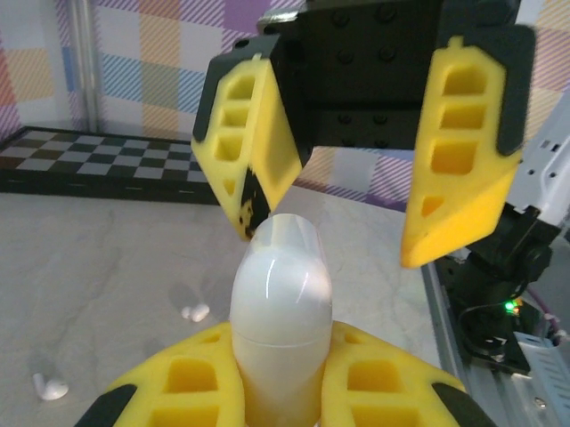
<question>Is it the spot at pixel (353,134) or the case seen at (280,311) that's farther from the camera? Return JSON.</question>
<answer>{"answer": "spot at pixel (353,134)"}</answer>
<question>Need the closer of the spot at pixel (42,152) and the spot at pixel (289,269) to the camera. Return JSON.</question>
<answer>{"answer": "spot at pixel (289,269)"}</answer>
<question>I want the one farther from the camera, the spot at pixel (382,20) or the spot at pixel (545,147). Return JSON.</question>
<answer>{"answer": "spot at pixel (545,147)"}</answer>
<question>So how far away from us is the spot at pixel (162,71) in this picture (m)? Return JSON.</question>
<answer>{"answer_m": 0.731}</answer>
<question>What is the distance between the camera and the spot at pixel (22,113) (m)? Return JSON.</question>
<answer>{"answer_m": 0.642}</answer>
